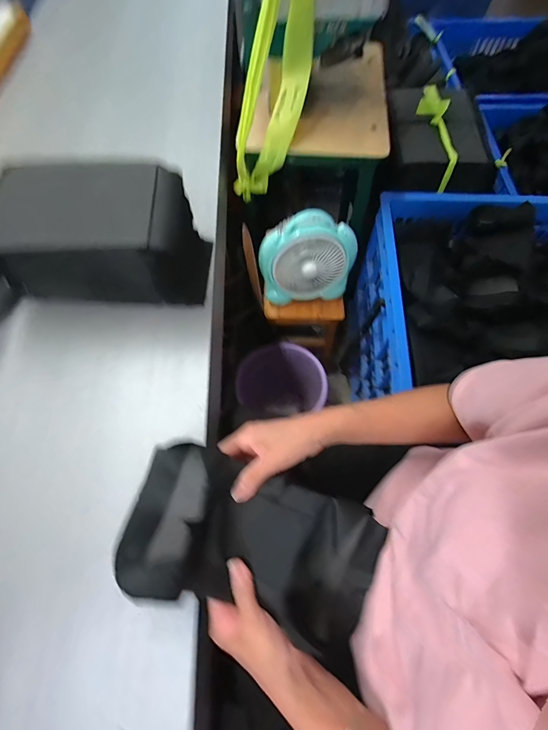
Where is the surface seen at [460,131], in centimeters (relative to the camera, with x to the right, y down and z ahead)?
(51.1, -63.9, 90.7)

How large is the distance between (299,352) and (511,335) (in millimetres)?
546

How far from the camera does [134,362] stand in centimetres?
53.1

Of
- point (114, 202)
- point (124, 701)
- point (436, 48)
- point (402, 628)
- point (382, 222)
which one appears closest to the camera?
point (402, 628)

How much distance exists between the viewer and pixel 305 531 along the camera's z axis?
37.9 cm

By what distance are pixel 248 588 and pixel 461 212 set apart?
0.977m

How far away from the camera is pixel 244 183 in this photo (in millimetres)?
794

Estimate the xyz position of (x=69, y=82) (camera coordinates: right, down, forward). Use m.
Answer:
(-0.521, -0.722, 0.844)

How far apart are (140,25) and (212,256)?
0.919 meters

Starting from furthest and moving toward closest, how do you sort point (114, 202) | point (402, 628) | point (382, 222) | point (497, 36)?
point (497, 36) → point (382, 222) → point (114, 202) → point (402, 628)

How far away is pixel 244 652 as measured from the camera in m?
0.340

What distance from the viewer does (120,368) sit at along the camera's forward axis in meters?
0.528

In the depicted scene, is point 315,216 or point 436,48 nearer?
point 315,216

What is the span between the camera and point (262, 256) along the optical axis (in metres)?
0.806

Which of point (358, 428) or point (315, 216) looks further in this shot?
point (315, 216)

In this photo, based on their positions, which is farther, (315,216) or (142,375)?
(315,216)

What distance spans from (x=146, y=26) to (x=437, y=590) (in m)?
1.456

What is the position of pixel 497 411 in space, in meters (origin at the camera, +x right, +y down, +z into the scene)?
(0.191, 0.040, 0.283)

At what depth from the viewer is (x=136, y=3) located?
3.417 ft

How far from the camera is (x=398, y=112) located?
2.765ft

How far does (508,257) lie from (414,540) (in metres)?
0.840

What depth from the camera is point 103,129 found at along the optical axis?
2.640ft

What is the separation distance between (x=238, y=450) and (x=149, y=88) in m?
0.953
